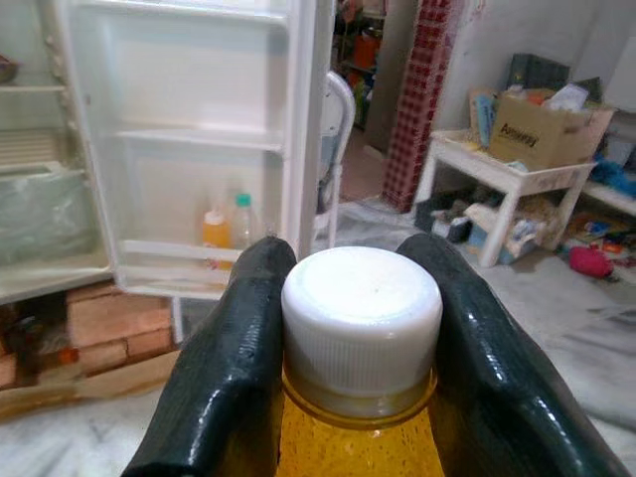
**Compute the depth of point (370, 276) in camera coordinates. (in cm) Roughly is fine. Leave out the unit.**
7

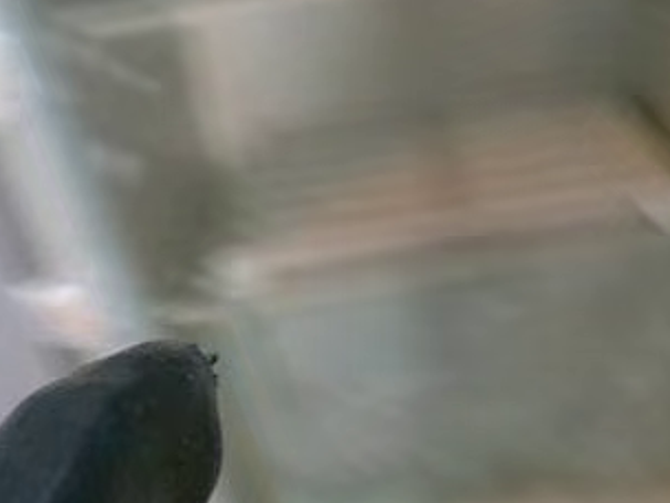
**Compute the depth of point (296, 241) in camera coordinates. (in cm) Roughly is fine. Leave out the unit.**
56

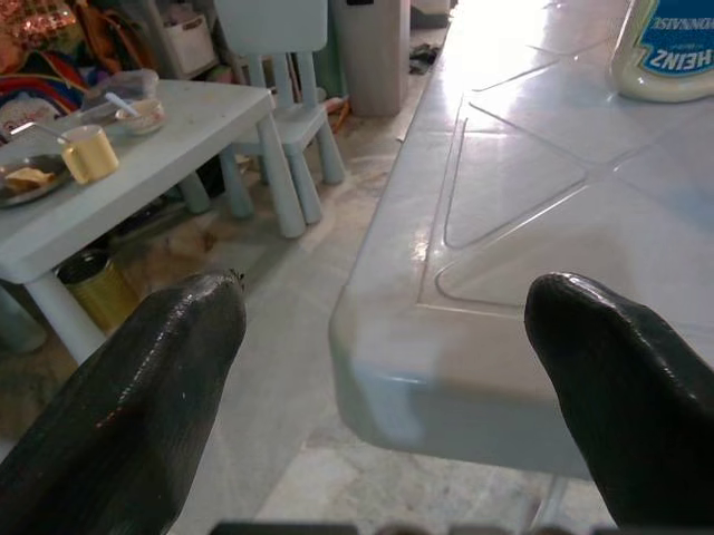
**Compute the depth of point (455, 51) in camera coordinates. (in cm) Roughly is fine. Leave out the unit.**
36

